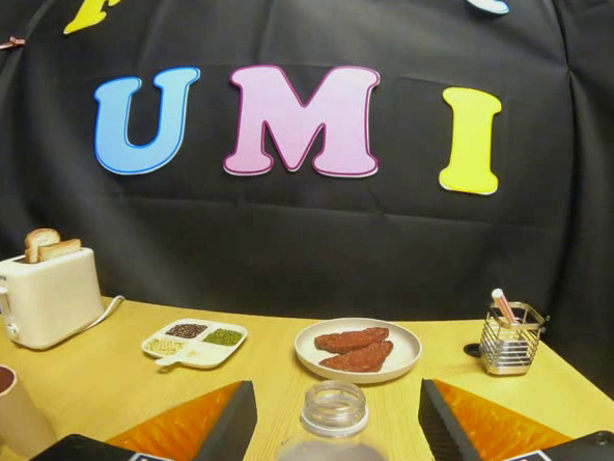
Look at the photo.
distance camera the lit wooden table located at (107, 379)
38 cm

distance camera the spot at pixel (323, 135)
72 cm

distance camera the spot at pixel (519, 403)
32 cm

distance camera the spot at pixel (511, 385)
36 cm

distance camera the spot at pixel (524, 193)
70 cm

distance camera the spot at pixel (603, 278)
59 cm

